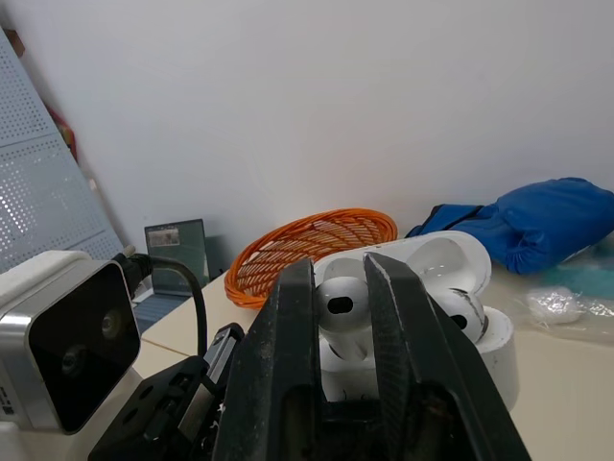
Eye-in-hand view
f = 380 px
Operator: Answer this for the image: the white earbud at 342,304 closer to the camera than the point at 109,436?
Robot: yes
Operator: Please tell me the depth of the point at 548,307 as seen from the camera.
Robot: 16.1 inches
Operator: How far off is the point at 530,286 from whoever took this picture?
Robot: 18.3 inches
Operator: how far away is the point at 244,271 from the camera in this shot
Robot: 25.9 inches
